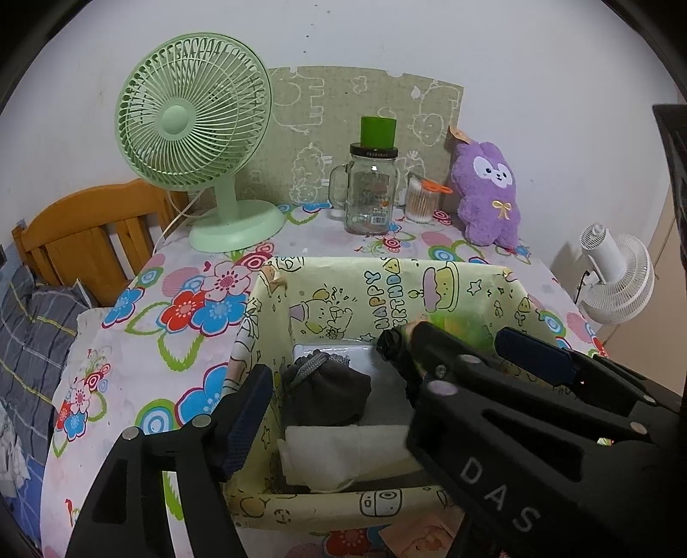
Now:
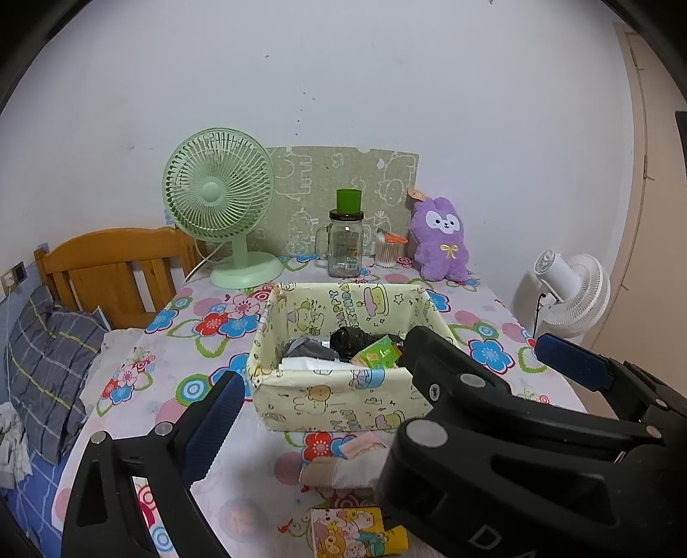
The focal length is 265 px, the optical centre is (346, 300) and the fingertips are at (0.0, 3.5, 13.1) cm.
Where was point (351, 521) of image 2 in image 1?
out of view
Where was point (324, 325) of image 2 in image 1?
[352, 325]
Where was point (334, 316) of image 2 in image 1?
[369, 312]
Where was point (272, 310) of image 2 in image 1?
[262, 310]
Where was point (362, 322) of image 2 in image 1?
[413, 320]
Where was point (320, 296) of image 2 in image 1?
[349, 281]
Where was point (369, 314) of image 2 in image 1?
[426, 310]
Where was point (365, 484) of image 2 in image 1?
out of view
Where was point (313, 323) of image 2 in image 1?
[333, 322]
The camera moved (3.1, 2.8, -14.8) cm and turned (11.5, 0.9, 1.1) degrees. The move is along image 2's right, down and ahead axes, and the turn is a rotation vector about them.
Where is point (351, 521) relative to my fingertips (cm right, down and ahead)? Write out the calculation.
Match in image 1: out of view, so can't triangulate
Depth by eye ≈ 15.5 cm
Right of the camera ≈ 0.4 cm
Down from the camera ≈ 17.5 cm
From the fingertips = (right, down, depth) − fingertips = (0.4, 17.5, 15.5) − (0.0, 3.5, 13.1) = (0.4, 14.0, 2.4) cm
Between the fingers? no
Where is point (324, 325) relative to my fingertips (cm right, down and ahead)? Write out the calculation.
Match in image 1: (352, 325)
Lens distortion: small
Corrected for the turn = (352, 325) rotated by (-11.5, -0.9, -1.1) degrees = (349, 380)
Disparity in y = 380 − 325 = 55 px
Pixels from centre = 380 − 300 = 80 px
Depth = (focal length × move down − pixels from centre × move ahead) ÷ disparity = (265 × 2.8 − 80 × (-14.8)) ÷ 55 = (742 − (-1184)) ÷ 55 = 1926 ÷ 55 = 35.0 cm
Right of the camera = (x − centre x) × depth ÷ focal length = (324 − 346) × 35.0 ÷ 265 = -2.9 cm
Down from the camera = (y − centre y) × depth ÷ focal length = (325 − 300) × 35.0 ÷ 265 = 3.3 cm
From the fingertips = (right, down, depth) − fingertips = (-2.9, 3.3, 35.0) − (0.0, 3.5, 13.1) = (-2.9, -0.2, 21.9) cm
Between the fingers? no
